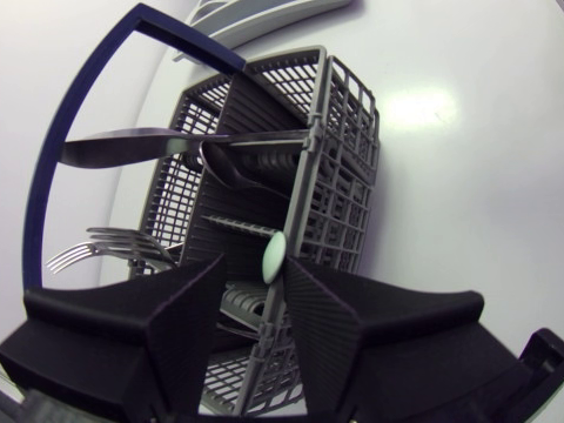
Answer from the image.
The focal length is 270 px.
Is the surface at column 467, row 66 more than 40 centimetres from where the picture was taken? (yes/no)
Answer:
no
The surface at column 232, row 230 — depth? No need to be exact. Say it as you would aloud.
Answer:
nineteen centimetres
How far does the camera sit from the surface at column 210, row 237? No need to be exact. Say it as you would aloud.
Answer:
eighteen centimetres
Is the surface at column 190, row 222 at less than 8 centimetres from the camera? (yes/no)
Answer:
no
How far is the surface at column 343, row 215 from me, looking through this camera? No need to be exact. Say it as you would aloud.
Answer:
sixteen centimetres
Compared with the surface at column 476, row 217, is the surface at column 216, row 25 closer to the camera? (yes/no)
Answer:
no
